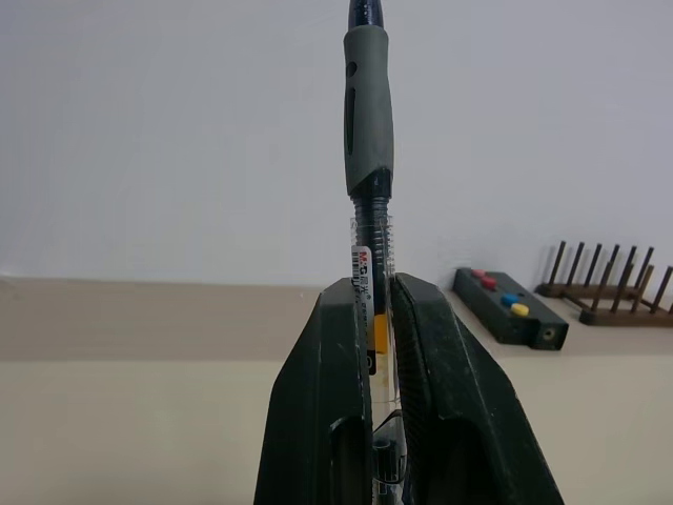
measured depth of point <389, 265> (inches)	3.8
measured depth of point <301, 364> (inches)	2.7
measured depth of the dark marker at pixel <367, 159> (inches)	3.8
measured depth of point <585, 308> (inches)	24.7
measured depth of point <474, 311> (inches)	23.7
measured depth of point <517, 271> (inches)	27.8
